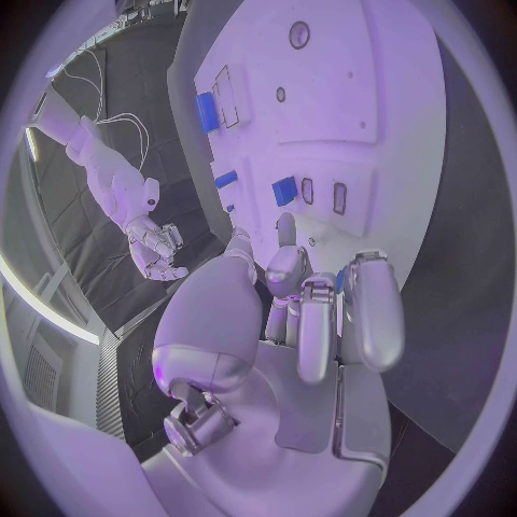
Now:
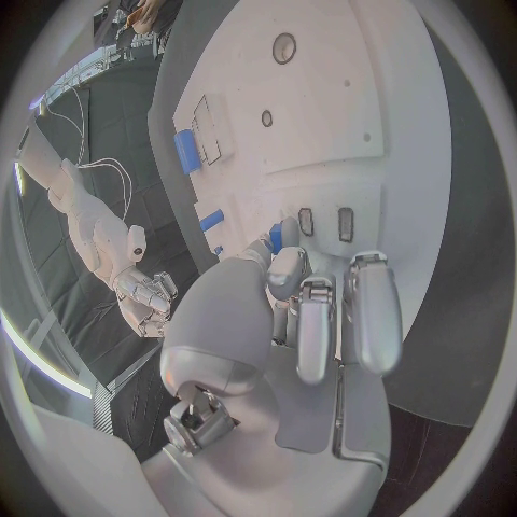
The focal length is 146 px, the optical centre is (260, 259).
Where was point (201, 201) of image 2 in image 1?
[217, 161]
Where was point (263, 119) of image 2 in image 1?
[277, 94]
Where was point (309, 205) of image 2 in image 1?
[311, 176]
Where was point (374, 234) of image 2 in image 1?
[363, 211]
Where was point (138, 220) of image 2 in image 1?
[153, 173]
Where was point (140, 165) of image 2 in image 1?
[158, 121]
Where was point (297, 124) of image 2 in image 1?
[306, 104]
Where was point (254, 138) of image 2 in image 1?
[269, 110]
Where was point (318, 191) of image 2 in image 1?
[319, 165]
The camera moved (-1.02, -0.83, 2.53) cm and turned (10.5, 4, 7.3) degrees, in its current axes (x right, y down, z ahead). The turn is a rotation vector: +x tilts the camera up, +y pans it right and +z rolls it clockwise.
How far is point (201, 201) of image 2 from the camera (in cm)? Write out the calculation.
In image 1: (217, 161)
Lens distortion: too large to triangulate
Depth by eye ~ 29.5 cm
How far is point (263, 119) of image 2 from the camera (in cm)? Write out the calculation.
In image 1: (277, 94)
Lens distortion: too large to triangulate
Depth by eye ~ 12.0 cm
